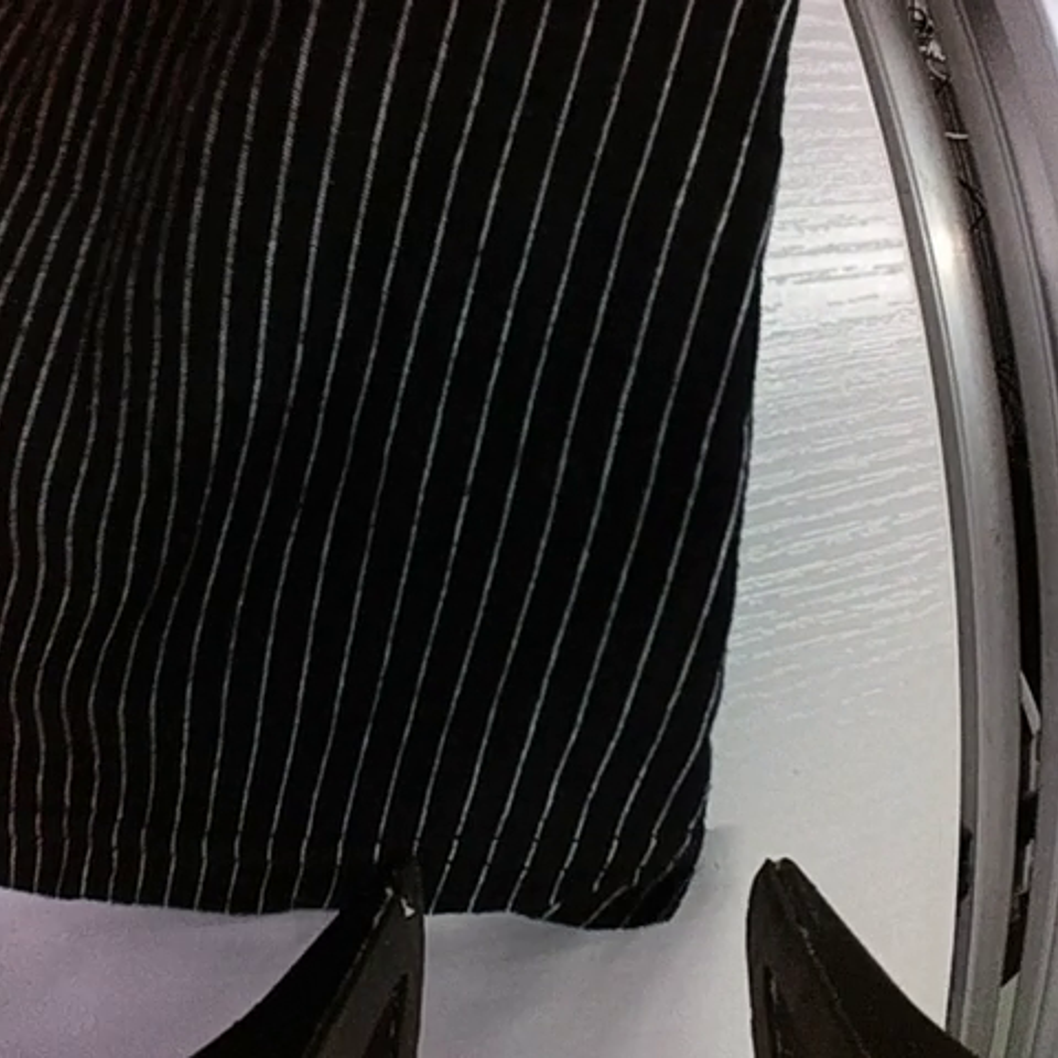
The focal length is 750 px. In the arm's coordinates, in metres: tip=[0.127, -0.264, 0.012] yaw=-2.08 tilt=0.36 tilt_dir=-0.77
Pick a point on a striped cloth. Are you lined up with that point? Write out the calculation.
Striped cloth: pixel (331, 320)
Going straight down, the gripper lands at: (580, 875)
Gap right in the image ≈ -0.030 m
Gap up in the image ≈ 0.077 m
Image right, in the arm's axes = (cos(yaw), sin(yaw)) = (cos(-2.08), sin(-2.08)) = (-0.487, -0.873)
Image up, in the arm's axes = (-sin(yaw), cos(yaw)) = (0.873, -0.487)
Move = gap right × image right + gap up × image up = -0.030 × (-0.487, -0.873) + 0.077 × (0.873, -0.487) = (0.082, -0.011) m
Target = tip + move = (0.127, -0.264) + (0.082, -0.011) = (0.209, -0.275) m
Distance to move = √(0.082² + (-0.011)²) = 0.083 m
Lined up (within 0.02 m)? 0.083 ≥ 0.02, so no
